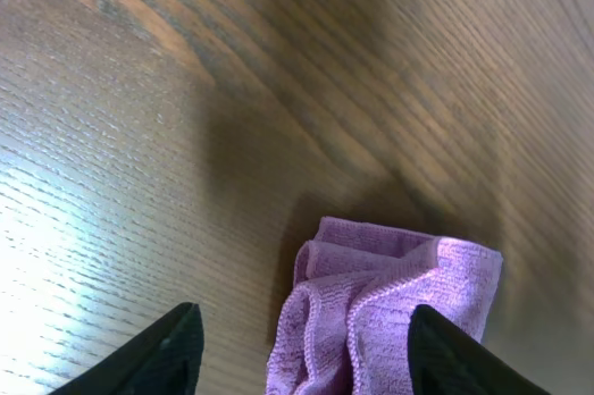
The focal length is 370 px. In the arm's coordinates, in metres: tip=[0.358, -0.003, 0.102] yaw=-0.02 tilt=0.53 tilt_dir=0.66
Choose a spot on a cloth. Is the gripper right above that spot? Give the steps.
Cloth: at (373, 270)
Where the gripper would land: (212, 229)
Error right in the picture ≈ 0.076 m
Error up in the picture ≈ -0.021 m
Picture right, in the arm's axes = (cos(yaw), sin(yaw)) = (cos(-0.02), sin(-0.02)) = (1.000, -0.020)
Picture up, in the arm's axes = (-sin(yaw), cos(yaw)) = (0.020, 1.000)
Move = error right · picture right + error up · picture up = 0.076 · (1.000, -0.020) + (-0.021) · (0.020, 1.000) = (0.076, -0.023) m
Target = tip + move = (0.358, -0.003) + (0.076, -0.023) = (0.434, -0.026) m
Distance to move = √(0.076² + (-0.023)²) = 0.079 m
Lined up (within 0.02 m)? 0.079 ≥ 0.02, so no
